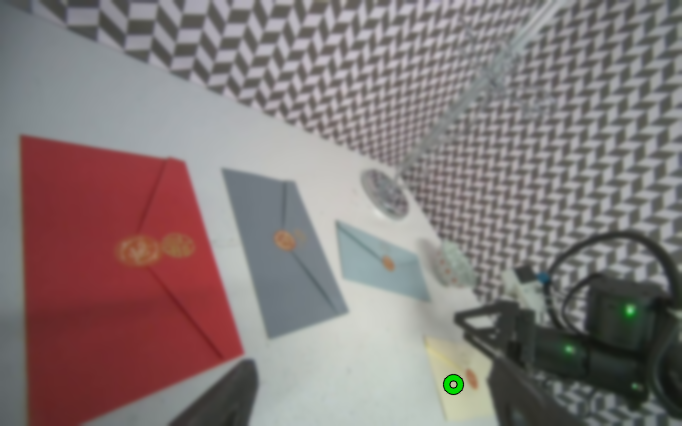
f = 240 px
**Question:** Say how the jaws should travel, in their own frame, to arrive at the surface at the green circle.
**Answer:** 14.7 cm right, 29.3 cm down, 17.6 cm forward

